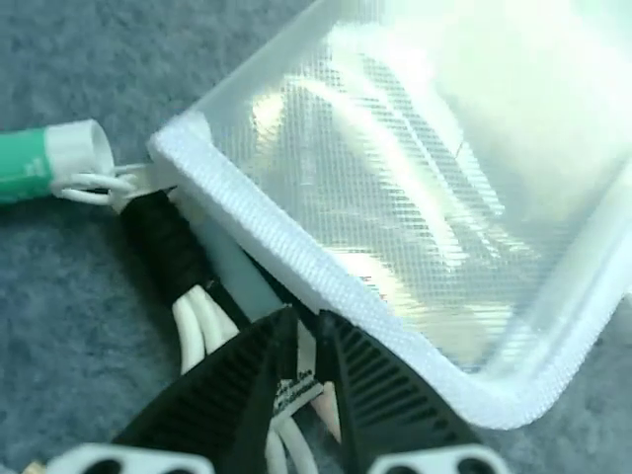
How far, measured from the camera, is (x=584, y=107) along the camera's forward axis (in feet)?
0.578

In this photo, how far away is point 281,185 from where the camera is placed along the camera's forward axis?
134 millimetres

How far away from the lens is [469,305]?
5.75 inches

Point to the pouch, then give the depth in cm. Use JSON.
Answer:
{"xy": [415, 188], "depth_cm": 14.6}

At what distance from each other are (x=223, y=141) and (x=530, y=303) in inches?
4.52

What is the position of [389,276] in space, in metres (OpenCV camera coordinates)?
(0.019, 0.012, 0.139)

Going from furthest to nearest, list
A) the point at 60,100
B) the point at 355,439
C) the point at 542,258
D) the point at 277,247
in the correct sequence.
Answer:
the point at 542,258 > the point at 60,100 > the point at 277,247 > the point at 355,439

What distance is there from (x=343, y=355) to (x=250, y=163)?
63mm

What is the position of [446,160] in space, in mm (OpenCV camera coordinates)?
(42, -27, 156)

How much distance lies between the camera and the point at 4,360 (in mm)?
131

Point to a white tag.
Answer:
(296,384)

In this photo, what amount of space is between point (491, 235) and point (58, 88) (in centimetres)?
15.3

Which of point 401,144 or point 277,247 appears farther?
point 401,144

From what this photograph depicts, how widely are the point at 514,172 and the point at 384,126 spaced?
56mm

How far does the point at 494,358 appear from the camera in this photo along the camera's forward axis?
0.141 meters

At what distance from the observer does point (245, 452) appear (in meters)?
0.083

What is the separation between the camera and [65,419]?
13.1 centimetres

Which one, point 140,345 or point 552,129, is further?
point 552,129

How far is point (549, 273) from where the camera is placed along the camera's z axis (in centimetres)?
16.2
